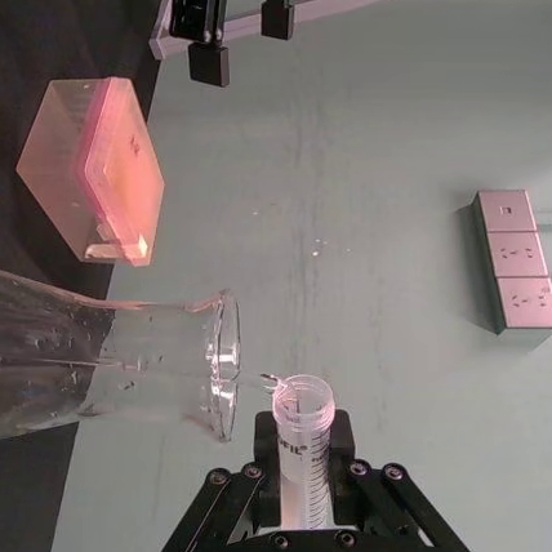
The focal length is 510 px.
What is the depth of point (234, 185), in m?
0.94
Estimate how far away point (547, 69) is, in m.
1.08
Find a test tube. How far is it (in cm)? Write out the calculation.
Position in the image: (302, 396)
Edge pixels: (279, 452), (328, 452)
Apparent size = 328 - 279 = 49 px
Actual size ≈ 1.4 cm
Distance = focal length · actual size / apparent size = 510 · 1.4 / 49 = 14.6 cm
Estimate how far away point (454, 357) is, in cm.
78.0
